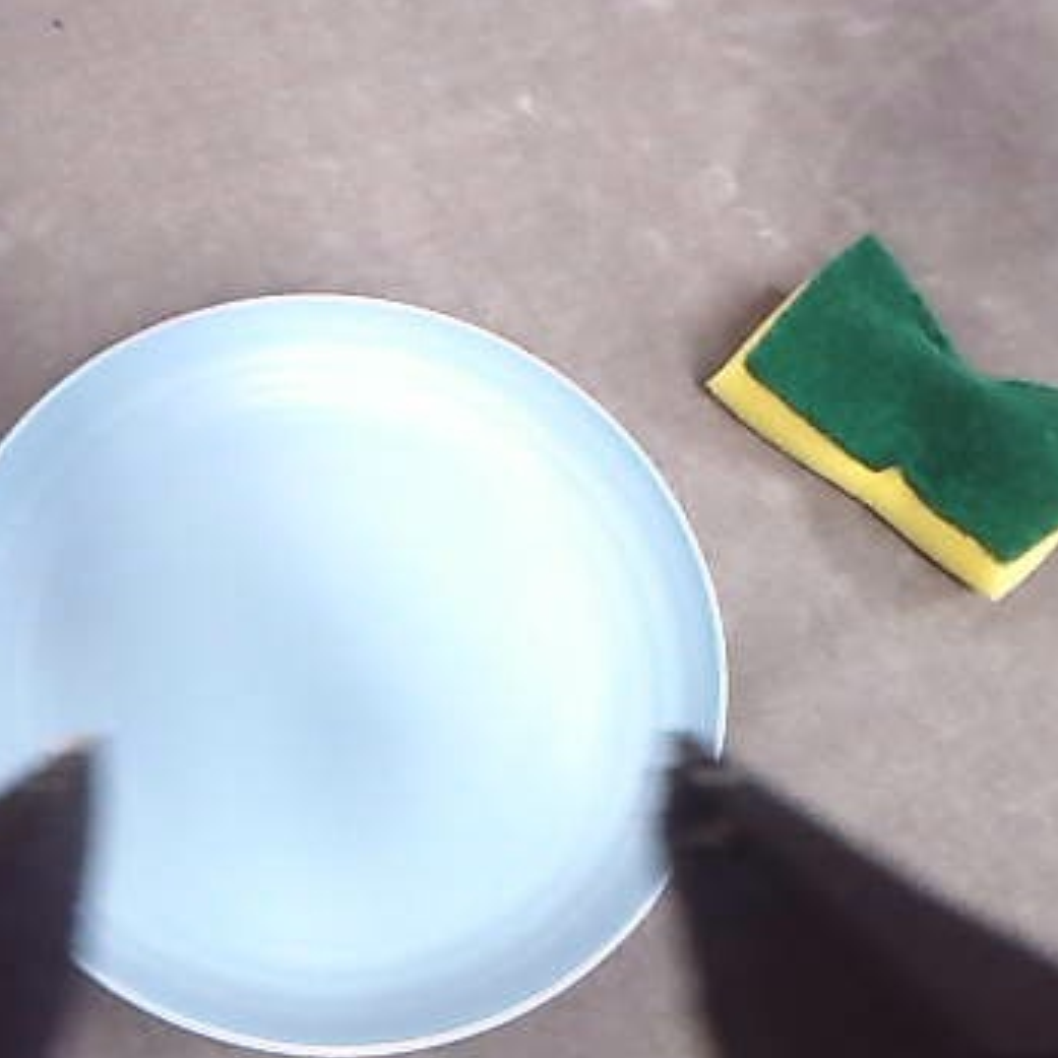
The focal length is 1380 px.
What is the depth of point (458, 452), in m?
0.395
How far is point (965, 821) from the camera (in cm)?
37.7
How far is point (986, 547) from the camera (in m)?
0.386
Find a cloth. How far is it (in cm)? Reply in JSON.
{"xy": [928, 413], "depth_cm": 39.4}
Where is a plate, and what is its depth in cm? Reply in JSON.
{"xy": [327, 669], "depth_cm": 36.5}
